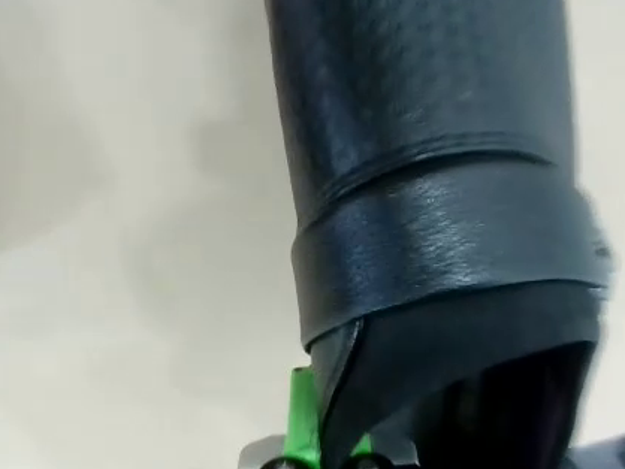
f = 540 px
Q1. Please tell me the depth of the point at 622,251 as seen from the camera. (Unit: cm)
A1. ~30.0cm

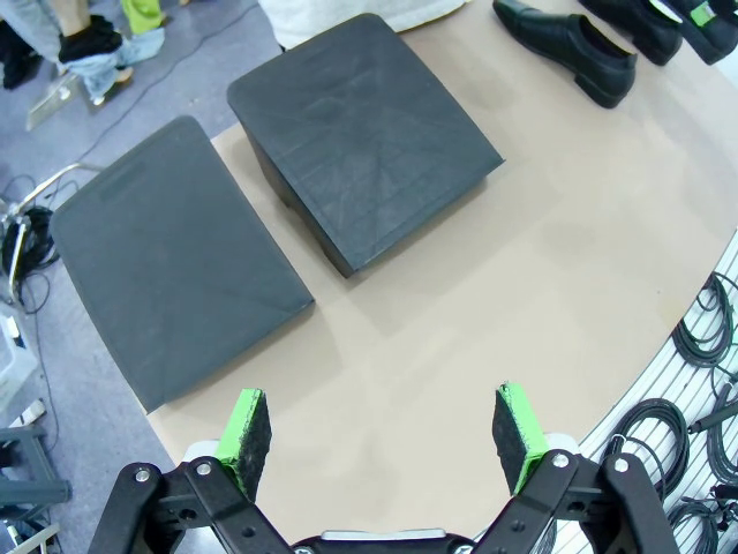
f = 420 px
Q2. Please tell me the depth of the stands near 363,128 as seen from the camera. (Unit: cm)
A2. ~42.7cm

